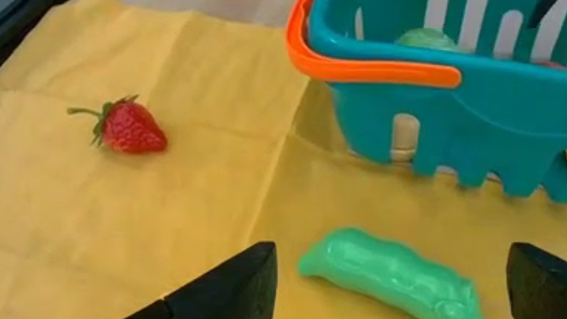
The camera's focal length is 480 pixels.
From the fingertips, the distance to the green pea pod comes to 11 centimeters.
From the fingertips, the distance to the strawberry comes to 21 centimeters.
